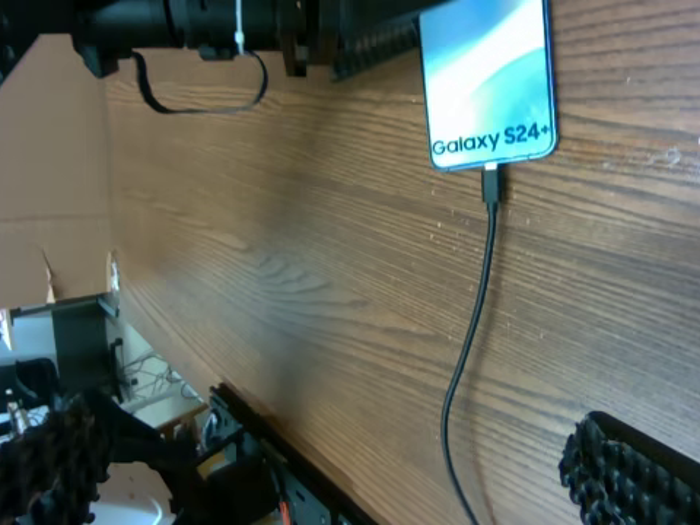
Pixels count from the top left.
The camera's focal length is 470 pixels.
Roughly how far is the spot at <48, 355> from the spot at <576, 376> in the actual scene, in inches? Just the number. 147.7
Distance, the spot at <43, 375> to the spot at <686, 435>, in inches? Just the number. 140.1
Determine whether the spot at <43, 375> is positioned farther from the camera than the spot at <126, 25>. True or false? true
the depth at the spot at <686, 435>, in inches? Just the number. 9.4
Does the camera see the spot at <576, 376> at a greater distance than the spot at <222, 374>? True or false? false
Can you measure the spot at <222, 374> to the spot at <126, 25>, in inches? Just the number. 18.4
